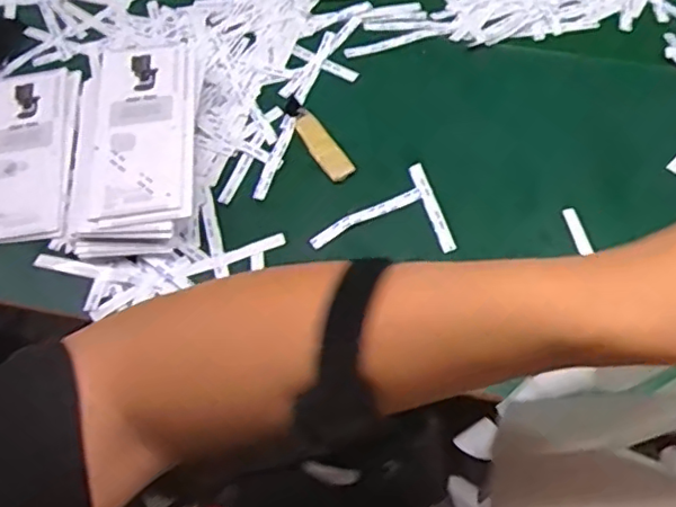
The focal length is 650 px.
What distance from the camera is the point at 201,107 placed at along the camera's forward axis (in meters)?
0.602

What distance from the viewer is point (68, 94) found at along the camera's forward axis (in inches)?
24.48

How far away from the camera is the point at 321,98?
0.626 m

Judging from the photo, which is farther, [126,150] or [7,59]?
[7,59]

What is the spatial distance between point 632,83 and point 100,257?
0.510m

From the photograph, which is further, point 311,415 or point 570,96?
point 570,96

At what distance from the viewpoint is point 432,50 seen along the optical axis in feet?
2.075

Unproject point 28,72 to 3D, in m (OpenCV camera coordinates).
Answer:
(-0.300, -0.176, 0.641)

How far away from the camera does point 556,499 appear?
1.158ft

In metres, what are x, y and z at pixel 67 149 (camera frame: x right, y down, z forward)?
(-0.245, -0.094, 0.595)

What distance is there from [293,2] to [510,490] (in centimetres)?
52.9

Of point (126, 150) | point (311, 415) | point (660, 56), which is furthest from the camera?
point (660, 56)

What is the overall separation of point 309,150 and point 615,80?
0.991 feet

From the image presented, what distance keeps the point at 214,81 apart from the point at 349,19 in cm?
15.6

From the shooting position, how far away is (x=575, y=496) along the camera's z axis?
347 mm

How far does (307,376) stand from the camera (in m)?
0.276

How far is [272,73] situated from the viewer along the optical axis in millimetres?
636

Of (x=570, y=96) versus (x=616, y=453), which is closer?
(x=616, y=453)

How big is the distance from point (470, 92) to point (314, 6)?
0.208m

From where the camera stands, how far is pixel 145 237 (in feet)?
1.728

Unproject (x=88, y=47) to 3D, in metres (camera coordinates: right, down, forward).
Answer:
(-0.248, -0.205, 0.654)

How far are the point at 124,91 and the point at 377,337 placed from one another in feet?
1.381

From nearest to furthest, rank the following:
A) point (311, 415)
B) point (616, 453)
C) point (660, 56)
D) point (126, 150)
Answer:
point (311, 415)
point (616, 453)
point (126, 150)
point (660, 56)
